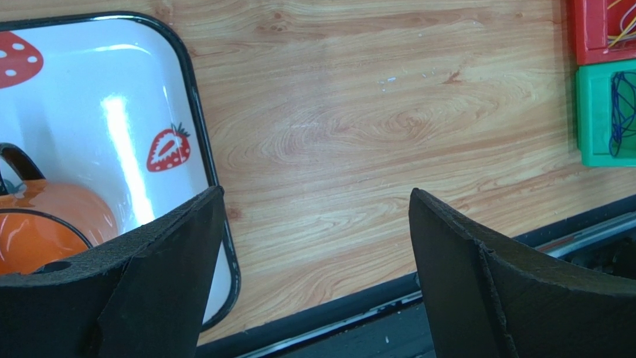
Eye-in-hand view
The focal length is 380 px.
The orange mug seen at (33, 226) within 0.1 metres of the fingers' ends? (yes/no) no
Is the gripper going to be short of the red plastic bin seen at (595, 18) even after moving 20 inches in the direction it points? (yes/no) no
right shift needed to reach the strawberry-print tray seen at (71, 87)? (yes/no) no
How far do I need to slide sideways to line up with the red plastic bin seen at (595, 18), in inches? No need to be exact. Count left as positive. -12
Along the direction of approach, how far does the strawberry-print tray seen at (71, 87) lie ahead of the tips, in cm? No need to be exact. 13
